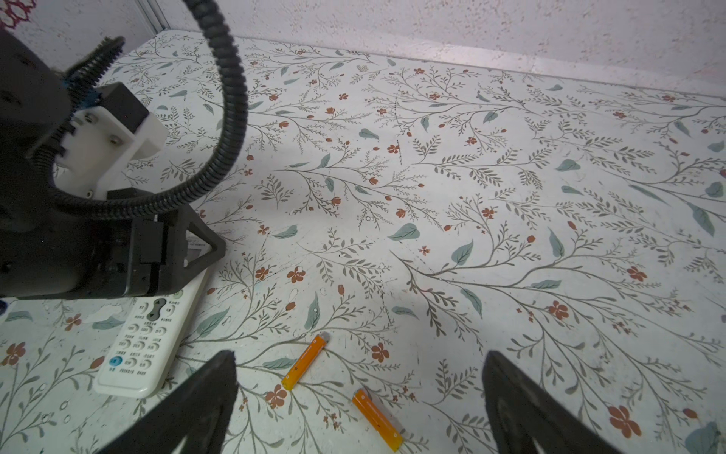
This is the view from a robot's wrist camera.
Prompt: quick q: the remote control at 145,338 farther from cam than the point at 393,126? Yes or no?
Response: No

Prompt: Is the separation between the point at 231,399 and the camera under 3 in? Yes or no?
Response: No

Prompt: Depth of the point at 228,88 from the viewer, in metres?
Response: Around 0.103 m

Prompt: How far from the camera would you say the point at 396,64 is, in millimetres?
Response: Around 465 mm

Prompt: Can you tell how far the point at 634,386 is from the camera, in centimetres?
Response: Around 19.5 cm

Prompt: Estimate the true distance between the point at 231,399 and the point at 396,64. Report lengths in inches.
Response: Around 20.0 in

